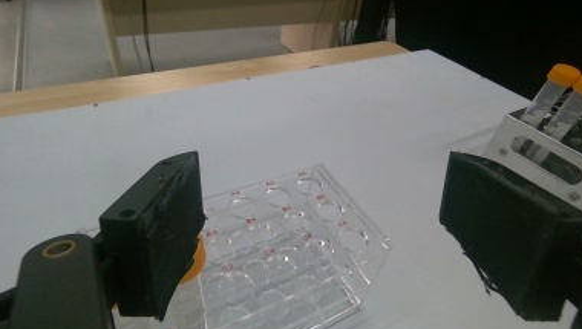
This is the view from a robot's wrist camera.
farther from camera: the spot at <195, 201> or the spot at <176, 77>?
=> spot at <176, 77>
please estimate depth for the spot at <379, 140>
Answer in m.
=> 0.40
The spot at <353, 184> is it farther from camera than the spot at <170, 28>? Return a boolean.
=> False
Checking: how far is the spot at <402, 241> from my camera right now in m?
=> 0.29
